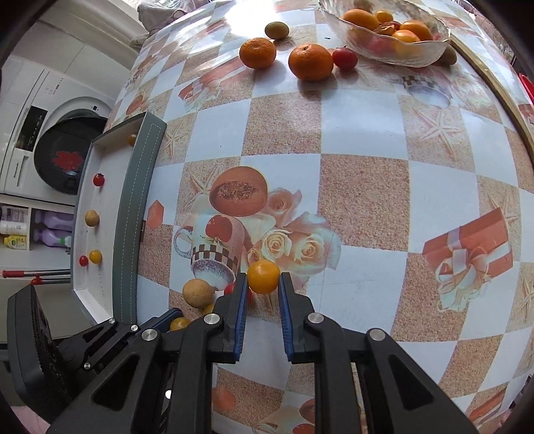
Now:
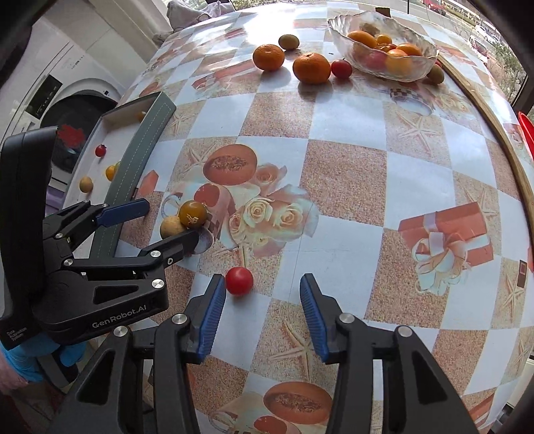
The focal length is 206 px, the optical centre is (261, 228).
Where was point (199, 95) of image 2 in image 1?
[188, 107]
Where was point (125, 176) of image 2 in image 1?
[129, 209]
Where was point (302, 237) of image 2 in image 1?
[325, 270]
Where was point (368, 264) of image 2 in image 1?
[392, 291]
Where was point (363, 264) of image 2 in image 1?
[387, 292]
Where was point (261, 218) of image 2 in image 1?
[281, 252]
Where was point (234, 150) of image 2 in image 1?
[239, 174]
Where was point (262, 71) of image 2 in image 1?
[253, 70]
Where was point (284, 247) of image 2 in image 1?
[307, 282]
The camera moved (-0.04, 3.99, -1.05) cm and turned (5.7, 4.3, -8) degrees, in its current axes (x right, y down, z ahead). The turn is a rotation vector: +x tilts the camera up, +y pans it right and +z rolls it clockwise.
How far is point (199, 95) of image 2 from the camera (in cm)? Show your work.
In image 1: (188, 107)
Lens distortion: too large to triangulate
Depth ≈ 21.9 cm
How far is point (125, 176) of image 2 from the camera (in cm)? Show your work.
In image 1: (129, 209)
Lens distortion: too large to triangulate
Depth ≈ 19.0 cm
